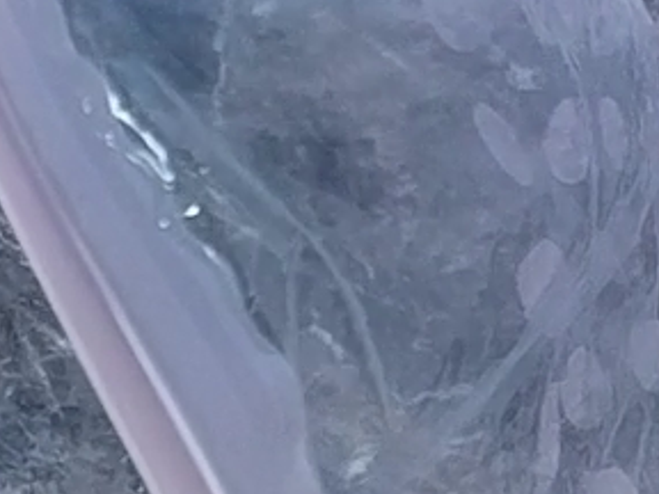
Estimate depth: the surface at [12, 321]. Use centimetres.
28.8 cm, roughly.
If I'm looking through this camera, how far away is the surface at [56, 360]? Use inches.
About 11.3 in.
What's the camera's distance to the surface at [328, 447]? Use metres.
Maybe 0.253 m.
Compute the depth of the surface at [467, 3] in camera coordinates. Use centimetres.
Roughly 30.5 cm from the viewpoint.
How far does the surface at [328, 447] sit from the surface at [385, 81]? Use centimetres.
Approximately 13.8 cm.
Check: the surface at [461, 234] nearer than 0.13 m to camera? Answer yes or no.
no
